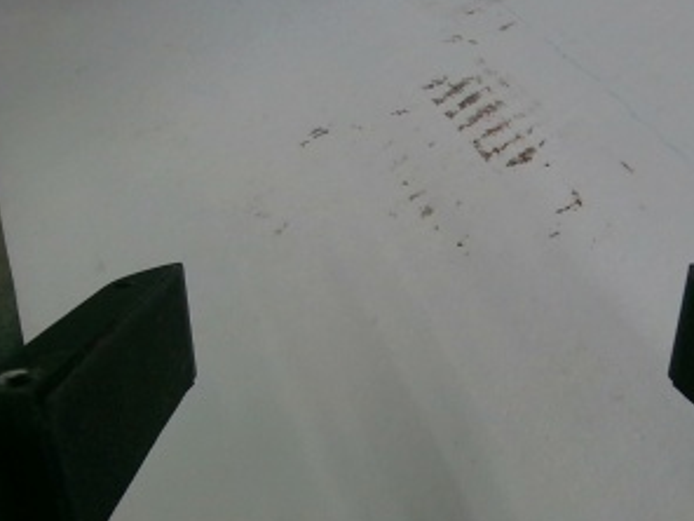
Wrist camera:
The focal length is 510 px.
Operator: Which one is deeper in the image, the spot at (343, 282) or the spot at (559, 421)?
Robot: spot at (343, 282)
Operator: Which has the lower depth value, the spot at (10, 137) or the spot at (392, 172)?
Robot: spot at (392, 172)
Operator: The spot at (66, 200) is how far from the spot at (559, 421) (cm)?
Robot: 25
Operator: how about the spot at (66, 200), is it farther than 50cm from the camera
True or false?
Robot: false
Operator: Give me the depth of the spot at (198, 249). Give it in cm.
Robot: 24
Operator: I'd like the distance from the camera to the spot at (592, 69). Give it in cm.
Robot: 26
